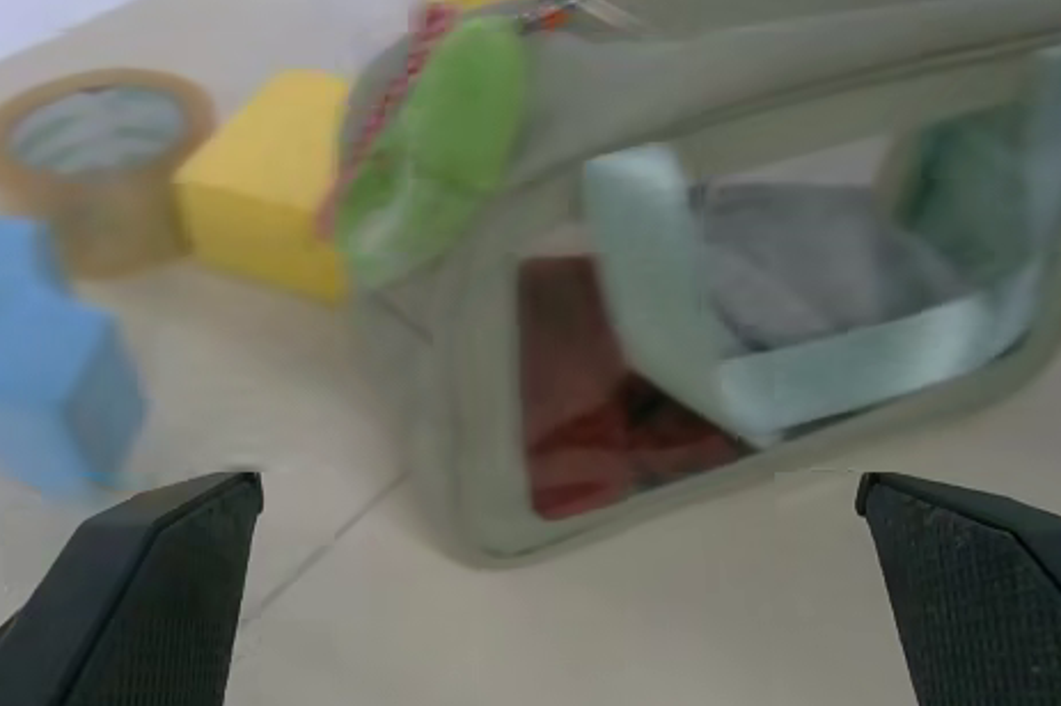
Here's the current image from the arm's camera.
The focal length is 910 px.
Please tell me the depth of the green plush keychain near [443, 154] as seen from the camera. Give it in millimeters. 203mm
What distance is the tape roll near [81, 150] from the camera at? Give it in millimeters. 424mm
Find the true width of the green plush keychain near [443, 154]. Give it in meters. 0.029m
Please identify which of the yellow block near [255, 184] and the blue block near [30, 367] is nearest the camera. the blue block
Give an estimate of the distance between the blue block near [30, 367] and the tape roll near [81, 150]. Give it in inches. 6.6in
